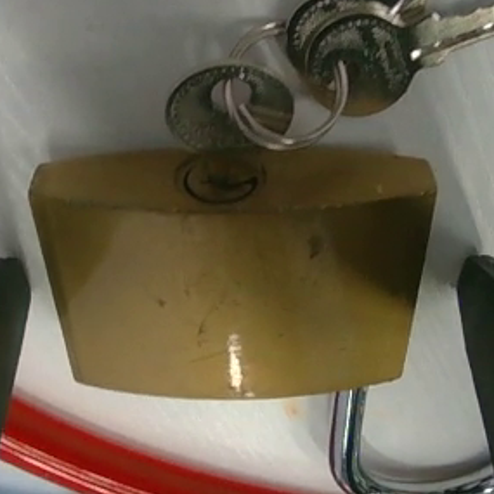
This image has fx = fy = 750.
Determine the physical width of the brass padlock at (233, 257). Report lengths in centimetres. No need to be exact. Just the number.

7

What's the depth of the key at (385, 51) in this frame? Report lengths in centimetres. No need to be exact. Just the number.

12

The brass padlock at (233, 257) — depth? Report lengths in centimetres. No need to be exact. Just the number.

12

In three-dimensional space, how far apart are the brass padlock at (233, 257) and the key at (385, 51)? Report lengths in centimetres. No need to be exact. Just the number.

4

